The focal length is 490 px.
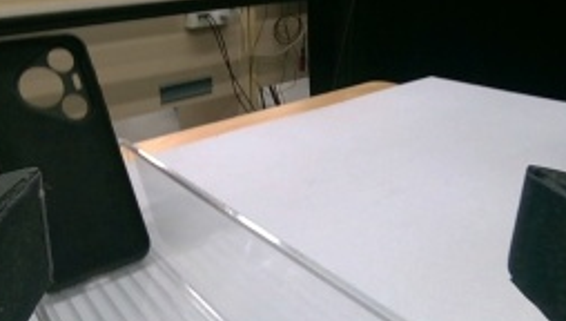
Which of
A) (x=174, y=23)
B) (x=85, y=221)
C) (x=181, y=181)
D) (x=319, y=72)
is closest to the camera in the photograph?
(x=181, y=181)

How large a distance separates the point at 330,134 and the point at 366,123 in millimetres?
54

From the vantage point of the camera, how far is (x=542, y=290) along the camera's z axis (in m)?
0.087

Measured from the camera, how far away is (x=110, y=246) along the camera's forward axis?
306mm

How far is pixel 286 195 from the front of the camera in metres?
0.416

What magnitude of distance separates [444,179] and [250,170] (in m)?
0.173

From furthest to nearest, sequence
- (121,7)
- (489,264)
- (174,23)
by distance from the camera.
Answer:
(174,23)
(121,7)
(489,264)

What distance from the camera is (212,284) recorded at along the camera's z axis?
0.277 metres

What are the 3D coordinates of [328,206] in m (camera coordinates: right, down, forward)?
(0.035, 0.037, 0.397)

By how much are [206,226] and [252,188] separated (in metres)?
0.170

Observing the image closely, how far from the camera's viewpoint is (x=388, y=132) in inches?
21.76

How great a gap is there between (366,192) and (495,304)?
0.148m

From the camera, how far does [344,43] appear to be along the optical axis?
5.229ft

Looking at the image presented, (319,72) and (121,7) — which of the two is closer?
(121,7)

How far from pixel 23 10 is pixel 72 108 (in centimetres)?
115.7

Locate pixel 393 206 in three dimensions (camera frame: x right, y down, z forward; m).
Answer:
(0.086, 0.036, 0.398)

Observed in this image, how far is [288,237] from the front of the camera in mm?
355

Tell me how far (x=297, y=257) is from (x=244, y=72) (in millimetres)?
1646

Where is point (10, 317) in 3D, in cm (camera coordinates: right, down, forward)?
(-4.4, 2.5, 7.3)

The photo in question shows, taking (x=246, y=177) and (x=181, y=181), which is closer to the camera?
(x=181, y=181)

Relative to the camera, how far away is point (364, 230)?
1.197 ft

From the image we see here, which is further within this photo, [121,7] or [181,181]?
[121,7]

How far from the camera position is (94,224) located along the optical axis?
0.995ft
